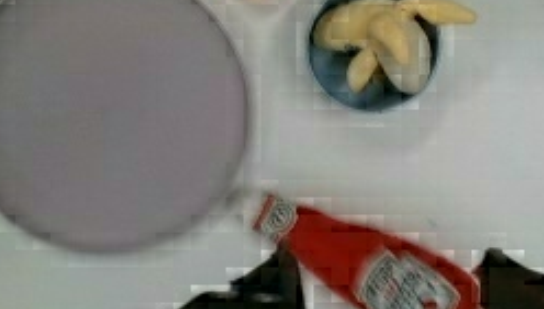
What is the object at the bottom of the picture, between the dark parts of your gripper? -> a red package with a pale label
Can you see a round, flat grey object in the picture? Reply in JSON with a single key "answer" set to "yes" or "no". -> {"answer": "yes"}
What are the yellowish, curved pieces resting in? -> The yellowish, curved pieces are in a small dark blue bowl.
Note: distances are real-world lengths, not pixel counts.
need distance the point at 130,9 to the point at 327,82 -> roughly 18 cm
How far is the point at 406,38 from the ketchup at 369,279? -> roughly 19 cm
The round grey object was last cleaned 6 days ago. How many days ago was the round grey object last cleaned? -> The round grey object was last cleaned 6 days ago.
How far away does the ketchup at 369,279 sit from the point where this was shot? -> roughly 53 cm
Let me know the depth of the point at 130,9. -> roughly 55 cm
